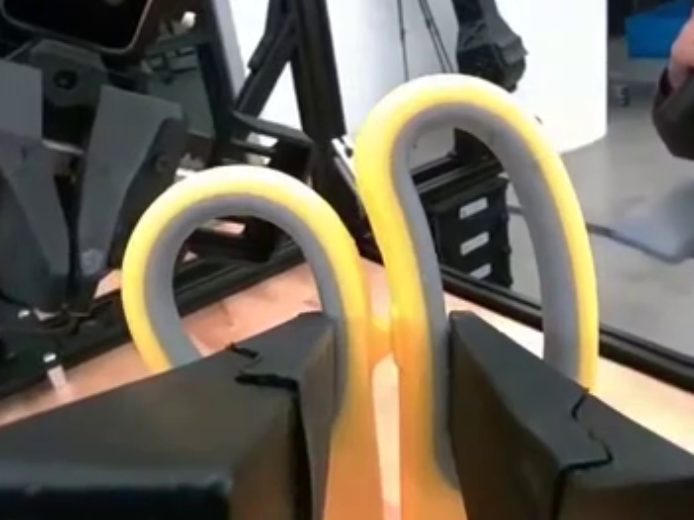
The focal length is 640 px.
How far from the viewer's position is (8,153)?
16.3 centimetres

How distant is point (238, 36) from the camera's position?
10.099 feet

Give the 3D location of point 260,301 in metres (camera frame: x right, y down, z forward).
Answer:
(-0.081, 0.038, 0.590)

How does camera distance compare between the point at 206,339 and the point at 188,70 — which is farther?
the point at 188,70

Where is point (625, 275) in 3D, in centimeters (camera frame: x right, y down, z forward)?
(84.8, 4.7, 200.1)

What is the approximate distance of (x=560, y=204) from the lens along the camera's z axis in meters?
0.100

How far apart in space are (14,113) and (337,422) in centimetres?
13.0

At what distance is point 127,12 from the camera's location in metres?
0.203

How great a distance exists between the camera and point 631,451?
0.210ft

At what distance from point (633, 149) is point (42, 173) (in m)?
3.112

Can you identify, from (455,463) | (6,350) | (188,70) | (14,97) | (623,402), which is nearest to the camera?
(455,463)

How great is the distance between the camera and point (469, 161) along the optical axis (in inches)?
31.13

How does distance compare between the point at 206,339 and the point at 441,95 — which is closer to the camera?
the point at 441,95

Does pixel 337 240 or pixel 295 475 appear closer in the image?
pixel 295 475

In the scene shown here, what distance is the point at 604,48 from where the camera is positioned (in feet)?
9.667

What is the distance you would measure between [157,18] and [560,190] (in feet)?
0.524

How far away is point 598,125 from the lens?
10.041ft

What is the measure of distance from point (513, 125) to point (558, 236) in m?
0.019

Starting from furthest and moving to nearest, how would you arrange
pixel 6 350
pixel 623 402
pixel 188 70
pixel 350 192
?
pixel 188 70, pixel 350 192, pixel 6 350, pixel 623 402

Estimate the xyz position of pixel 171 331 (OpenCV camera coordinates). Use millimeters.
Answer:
(-28, 11, 100)

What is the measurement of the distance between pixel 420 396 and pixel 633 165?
293.4cm

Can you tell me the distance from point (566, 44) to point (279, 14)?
8.572 feet

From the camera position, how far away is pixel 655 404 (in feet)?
1.310
